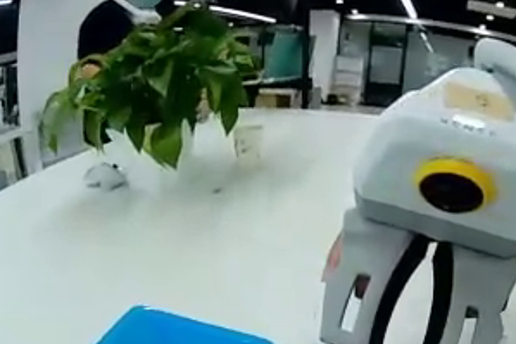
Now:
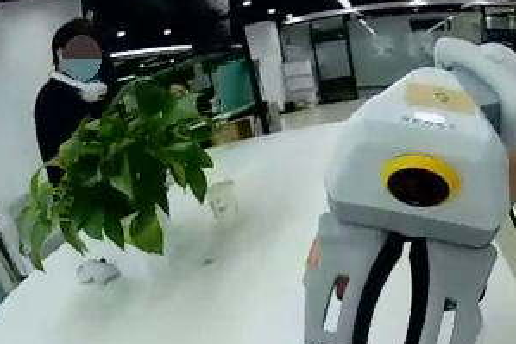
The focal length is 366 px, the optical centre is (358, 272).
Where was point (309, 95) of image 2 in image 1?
[354, 93]
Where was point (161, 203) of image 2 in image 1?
[189, 119]
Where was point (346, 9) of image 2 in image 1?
[410, 19]
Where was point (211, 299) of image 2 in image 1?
[209, 222]
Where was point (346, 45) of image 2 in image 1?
[401, 54]
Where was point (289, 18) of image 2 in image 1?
[353, 13]
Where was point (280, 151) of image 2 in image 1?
[314, 124]
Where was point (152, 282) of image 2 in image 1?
[158, 198]
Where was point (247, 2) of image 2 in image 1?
out of view
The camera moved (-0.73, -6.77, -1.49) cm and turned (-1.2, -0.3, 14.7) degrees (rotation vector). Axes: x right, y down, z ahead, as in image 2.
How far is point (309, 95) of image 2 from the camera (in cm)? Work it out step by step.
Same point in image 1: (354, 93)
Lens distortion: too large to triangulate
Depth by eye ≈ 600.4 cm
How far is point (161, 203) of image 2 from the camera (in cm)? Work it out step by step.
Same point in image 1: (189, 119)
Lens distortion: too large to triangulate
Depth by eye ≈ 52.4 cm
